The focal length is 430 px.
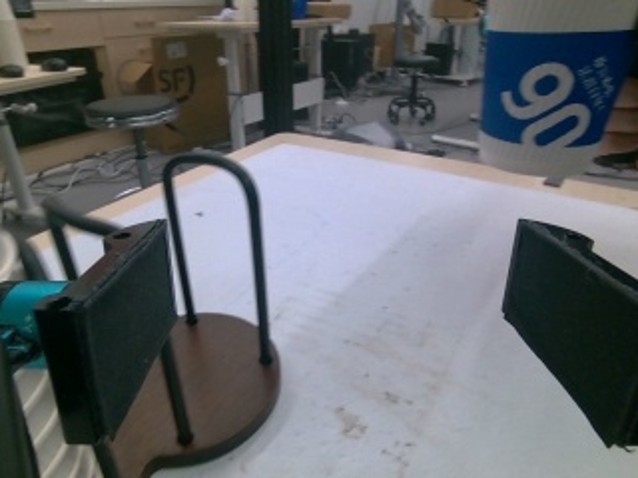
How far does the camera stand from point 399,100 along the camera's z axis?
342.2 centimetres

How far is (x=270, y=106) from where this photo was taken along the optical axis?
1452 mm

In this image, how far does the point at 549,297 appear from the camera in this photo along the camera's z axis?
86 millimetres

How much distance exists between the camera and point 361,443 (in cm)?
22.7

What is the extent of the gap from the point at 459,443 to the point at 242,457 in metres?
0.113

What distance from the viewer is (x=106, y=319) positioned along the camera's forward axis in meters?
0.069

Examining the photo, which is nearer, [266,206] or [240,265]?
[240,265]

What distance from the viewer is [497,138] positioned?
0.232 metres

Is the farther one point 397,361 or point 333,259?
point 333,259

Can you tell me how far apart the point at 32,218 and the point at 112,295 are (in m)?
2.113

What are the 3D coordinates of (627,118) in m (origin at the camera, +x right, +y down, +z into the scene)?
(0.190, -0.075, 0.273)

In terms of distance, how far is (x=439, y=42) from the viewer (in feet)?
14.410

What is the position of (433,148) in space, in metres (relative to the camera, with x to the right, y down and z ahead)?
(0.712, -0.566, 2.727)

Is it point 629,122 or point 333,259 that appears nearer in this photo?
point 629,122

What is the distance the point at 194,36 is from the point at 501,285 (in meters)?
2.467

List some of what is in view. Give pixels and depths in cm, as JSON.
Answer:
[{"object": "cup holder", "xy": [218, 383], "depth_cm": 24.5}]

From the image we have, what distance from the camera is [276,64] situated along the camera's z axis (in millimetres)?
1376

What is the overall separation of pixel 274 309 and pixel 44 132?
2.555 m
